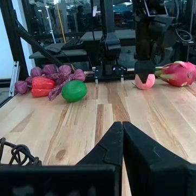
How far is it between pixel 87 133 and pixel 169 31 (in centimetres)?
34.5

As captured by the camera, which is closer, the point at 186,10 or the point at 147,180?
the point at 147,180

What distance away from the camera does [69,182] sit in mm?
35

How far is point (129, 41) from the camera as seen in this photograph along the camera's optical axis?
1072 mm

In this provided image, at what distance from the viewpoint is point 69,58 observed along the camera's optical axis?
1.091 meters

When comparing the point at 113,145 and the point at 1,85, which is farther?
the point at 1,85

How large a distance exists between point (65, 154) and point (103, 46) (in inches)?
18.79

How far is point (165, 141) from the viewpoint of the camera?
0.358 metres

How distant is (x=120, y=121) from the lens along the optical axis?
1.469 feet

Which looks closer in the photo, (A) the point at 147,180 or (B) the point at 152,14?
(A) the point at 147,180

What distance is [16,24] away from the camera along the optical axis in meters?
0.673

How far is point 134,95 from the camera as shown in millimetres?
586

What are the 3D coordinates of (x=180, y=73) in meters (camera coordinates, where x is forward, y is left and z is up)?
(0.591, -0.283, 0.085)

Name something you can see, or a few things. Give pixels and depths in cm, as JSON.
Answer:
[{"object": "pink dragon fruit", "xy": [177, 73], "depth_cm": 59.4}]

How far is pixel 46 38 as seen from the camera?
377.3cm

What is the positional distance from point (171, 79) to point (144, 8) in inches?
10.27

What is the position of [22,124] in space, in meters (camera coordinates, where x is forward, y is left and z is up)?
(0.468, 0.196, -0.070)

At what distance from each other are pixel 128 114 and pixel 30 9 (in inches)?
153.06
